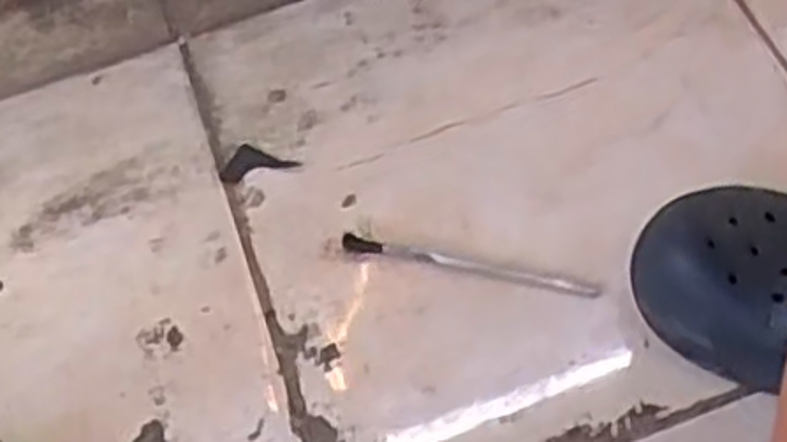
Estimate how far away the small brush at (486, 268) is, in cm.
66.7
